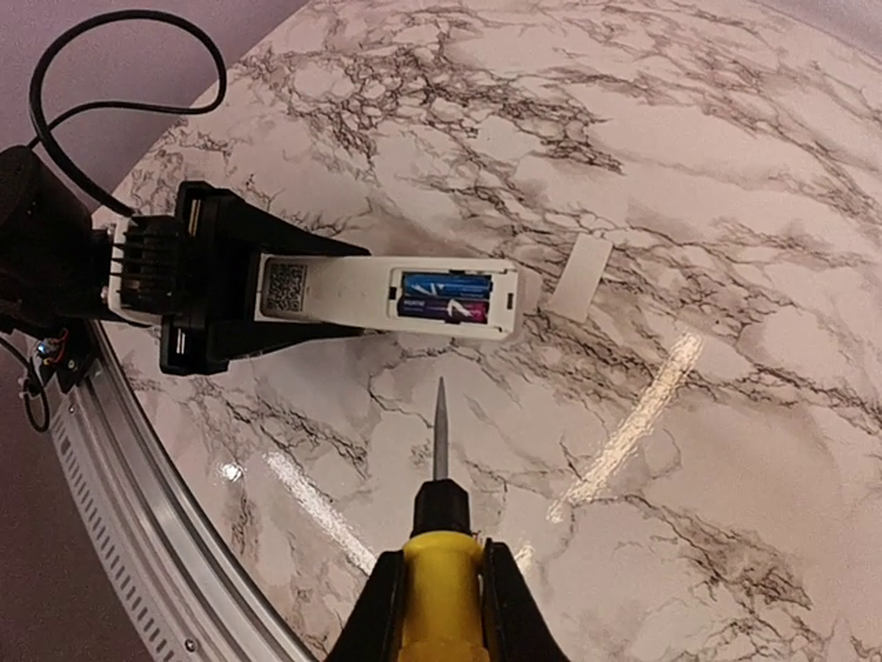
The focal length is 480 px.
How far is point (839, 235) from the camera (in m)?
0.242
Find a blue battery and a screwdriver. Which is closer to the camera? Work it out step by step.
Blue battery: at (445, 286), depth ≈ 21.2 cm
Screwdriver: at (443, 630), depth ≈ 7.3 cm
Depths: 7.3 < 21.2
Closer: screwdriver
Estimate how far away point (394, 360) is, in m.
0.307
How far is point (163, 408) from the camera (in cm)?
35.3
